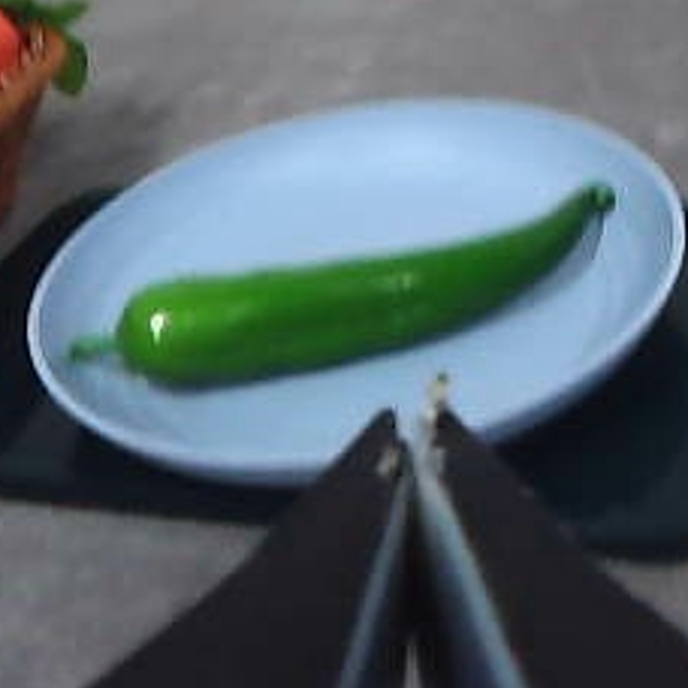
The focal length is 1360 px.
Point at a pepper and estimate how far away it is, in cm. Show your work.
Position in the image: (345, 300)
Edge pixels: (71, 360), (578, 248)
Apparent size = sqrt((578 - 71)^2 + (360 - 248)^2) = 519 px
Real size: about 15.7 cm
Distance = focal length * real size / apparent size = 1360 * 15.7 / 519 = 41.1 cm
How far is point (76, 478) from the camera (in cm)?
37.5
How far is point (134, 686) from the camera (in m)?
0.081
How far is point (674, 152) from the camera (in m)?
0.500
